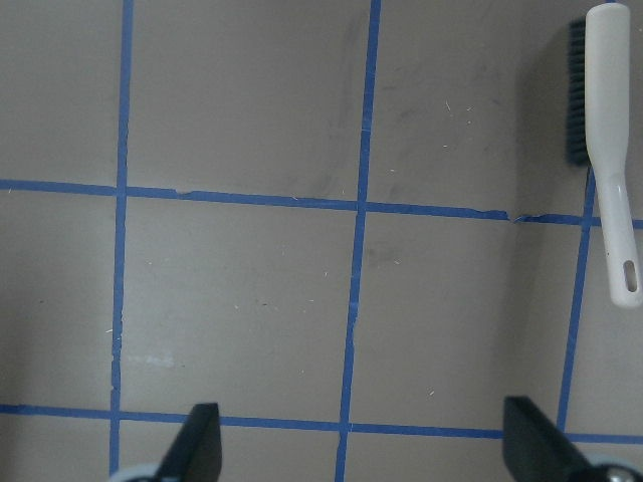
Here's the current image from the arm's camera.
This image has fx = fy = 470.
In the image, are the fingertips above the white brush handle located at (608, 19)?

no

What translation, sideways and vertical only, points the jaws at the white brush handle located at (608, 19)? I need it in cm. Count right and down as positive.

+24.0, -22.9

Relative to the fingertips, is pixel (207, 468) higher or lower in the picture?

lower

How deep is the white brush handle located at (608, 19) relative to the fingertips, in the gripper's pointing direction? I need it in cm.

28.1

